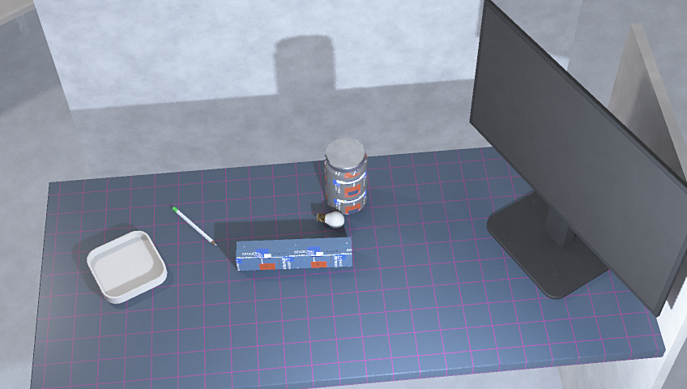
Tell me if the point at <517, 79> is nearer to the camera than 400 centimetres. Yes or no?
yes
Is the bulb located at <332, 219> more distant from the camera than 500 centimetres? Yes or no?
no
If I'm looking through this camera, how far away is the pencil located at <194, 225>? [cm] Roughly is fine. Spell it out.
two hundred eleven centimetres
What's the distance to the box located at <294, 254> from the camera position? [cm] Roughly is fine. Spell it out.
two hundred three centimetres
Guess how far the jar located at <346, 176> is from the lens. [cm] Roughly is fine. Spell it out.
two hundred three centimetres
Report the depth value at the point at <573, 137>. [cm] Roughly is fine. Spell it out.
one hundred eighty-two centimetres
